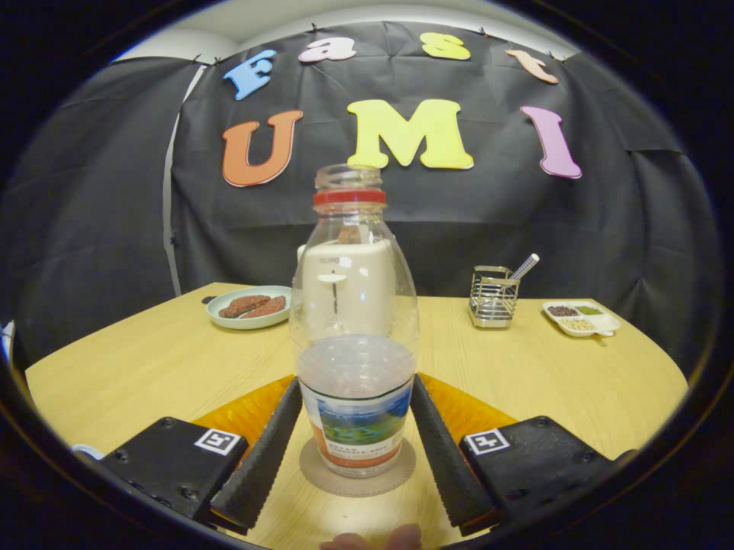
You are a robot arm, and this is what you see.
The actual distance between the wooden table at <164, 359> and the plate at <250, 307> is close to 230mm.
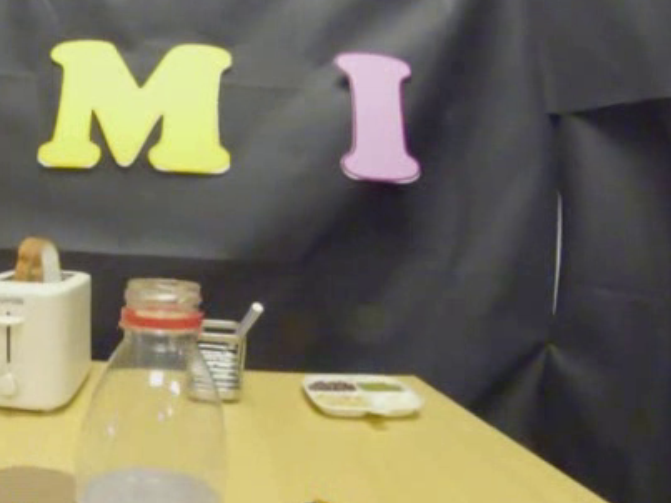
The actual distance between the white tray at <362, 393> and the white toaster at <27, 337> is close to 453mm.
